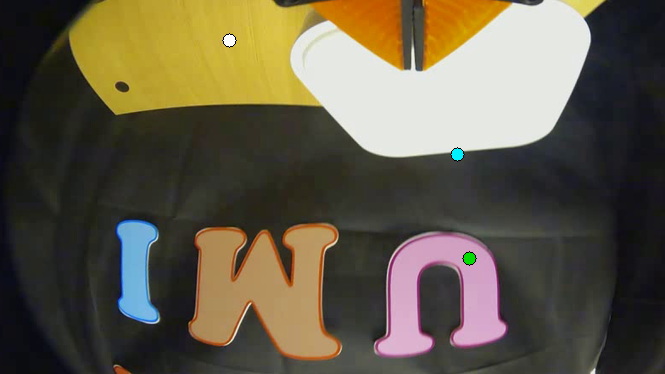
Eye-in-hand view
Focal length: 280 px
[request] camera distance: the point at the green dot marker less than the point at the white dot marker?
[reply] No
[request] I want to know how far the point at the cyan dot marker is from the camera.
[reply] 22.5 in
